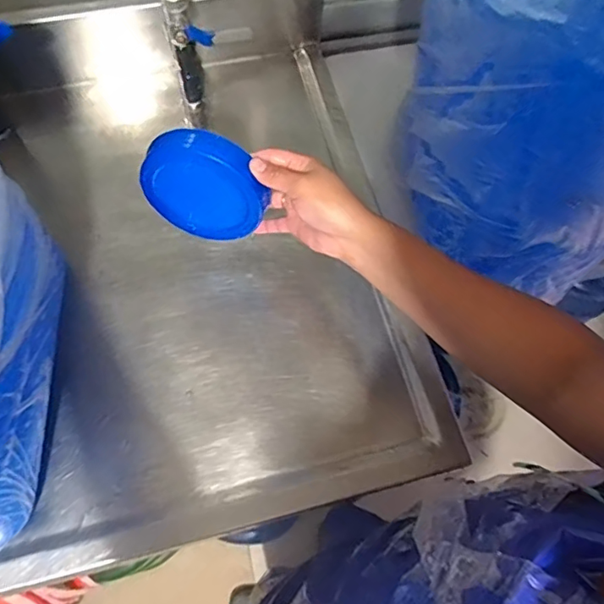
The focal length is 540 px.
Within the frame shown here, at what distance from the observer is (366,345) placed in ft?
1.915

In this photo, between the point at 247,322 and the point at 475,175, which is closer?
the point at 475,175

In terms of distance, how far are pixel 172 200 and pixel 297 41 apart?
39.3 centimetres

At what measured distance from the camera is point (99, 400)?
0.556m

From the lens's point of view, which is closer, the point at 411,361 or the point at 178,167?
the point at 178,167

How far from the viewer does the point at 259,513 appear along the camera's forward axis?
515 mm

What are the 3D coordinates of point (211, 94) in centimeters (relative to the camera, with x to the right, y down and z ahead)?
(-12.9, -29.6, 76.2)

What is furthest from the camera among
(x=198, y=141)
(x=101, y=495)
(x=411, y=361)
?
(x=411, y=361)

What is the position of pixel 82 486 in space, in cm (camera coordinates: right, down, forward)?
(-21.1, 17.8, 51.7)

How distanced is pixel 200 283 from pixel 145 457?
0.627 feet

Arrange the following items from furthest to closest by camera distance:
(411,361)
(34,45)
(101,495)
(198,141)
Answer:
(34,45)
(411,361)
(101,495)
(198,141)

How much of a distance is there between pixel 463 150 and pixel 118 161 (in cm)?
43.3

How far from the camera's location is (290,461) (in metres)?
0.531

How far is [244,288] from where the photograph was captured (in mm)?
605

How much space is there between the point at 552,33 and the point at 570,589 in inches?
12.31

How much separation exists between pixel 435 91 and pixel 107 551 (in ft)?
1.741

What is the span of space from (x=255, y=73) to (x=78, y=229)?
1.098ft

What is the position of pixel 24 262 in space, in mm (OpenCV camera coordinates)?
(-237, -34, 460)

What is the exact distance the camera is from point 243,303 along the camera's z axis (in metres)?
0.591

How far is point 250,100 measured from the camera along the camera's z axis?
77.6 centimetres

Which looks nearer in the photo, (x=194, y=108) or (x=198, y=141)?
(x=198, y=141)

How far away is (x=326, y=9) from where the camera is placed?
0.794 meters

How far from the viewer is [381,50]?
32.54 inches
